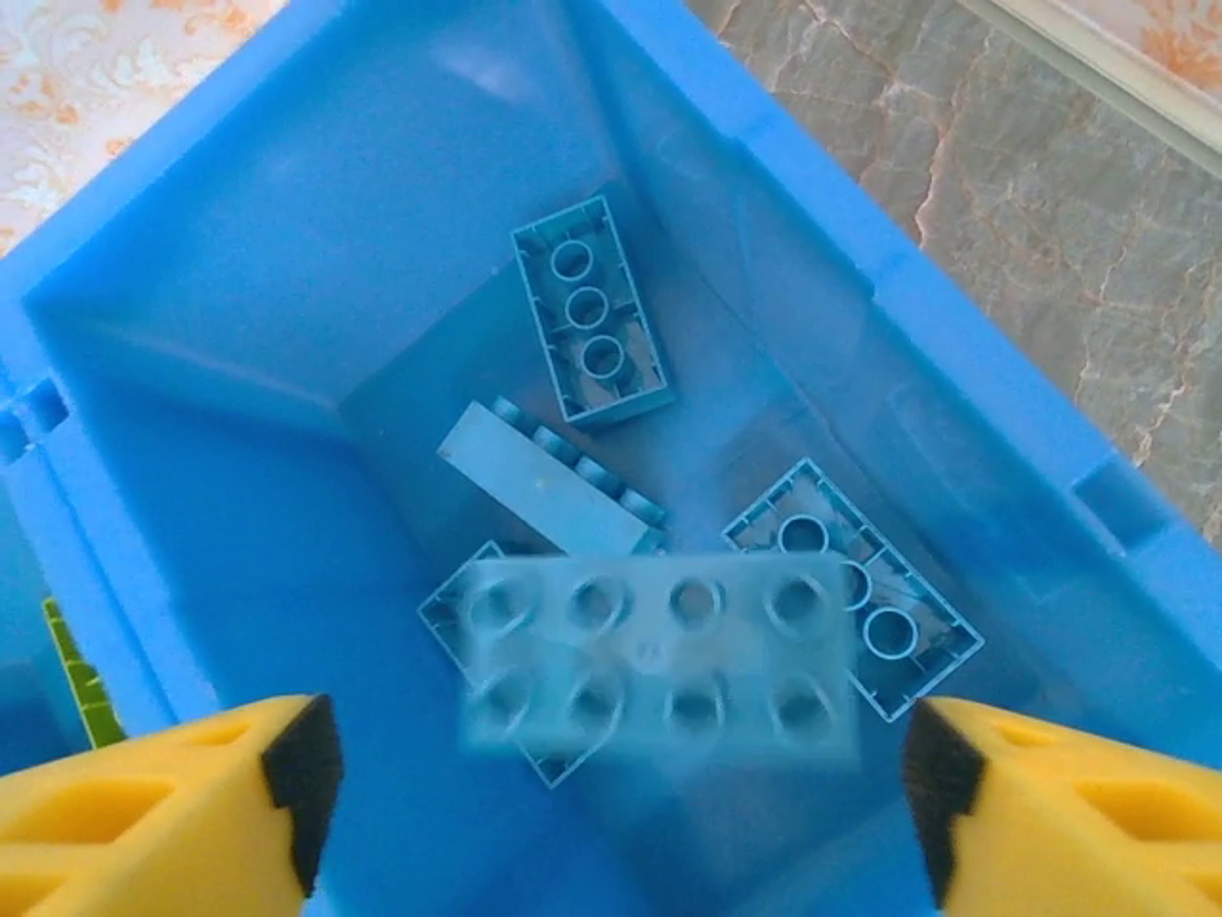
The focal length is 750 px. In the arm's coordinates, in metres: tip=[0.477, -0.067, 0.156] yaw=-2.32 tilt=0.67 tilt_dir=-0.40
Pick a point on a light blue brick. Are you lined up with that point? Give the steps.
Light blue brick: at (516, 459)
Spot straight below the gripper: (739, 644)
Offset right in the picture: about -0.055 m
Offset up in the picture: about 0.052 m
Picture right, in the arm's axes = (cos(yaw), sin(yaw)) = (cos(-2.32), sin(-2.32)) = (-0.681, -0.732)
Picture up, in the arm's axes = (-sin(yaw), cos(yaw)) = (0.732, -0.681)
Move = offset right * picture right + offset up * picture up = -0.055 * (-0.681, -0.732) + 0.052 * (0.732, -0.681) = (0.076, 0.005) m
Goal = tip + move = (0.477, -0.067) + (0.076, 0.005) = (0.553, -0.062) m
Distance to move = sqrt(0.076^2 + 0.005^2) = 0.076 m
Lined up (within 0.02 m)? 0.076 >= 0.02, so no
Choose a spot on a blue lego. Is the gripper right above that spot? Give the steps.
Blue lego: at (913, 639)
Spot straight below the gripper: (739, 644)
Offset right in the picture: about 0.046 m
Offset up in the picture: about 0.003 m
Picture right, in the arm's axes = (cos(yaw), sin(yaw)) = (cos(-2.32), sin(-2.32)) = (-0.681, -0.732)
Picture up, in the arm's axes = (-sin(yaw), cos(yaw)) = (0.732, -0.681)
Move = offset right * picture right + offset up * picture up = 0.046 * (-0.681, -0.732) + 0.003 * (0.732, -0.681) = (-0.029, -0.036) m
Goal = tip + move = (0.477, -0.067) + (-0.029, -0.036) = (0.448, -0.103) m
Distance to move = sqrt((-0.029)^2 + (-0.036)^2) = 0.046 m
Lined up (within 0.02 m)? 0.046 >= 0.02, so no
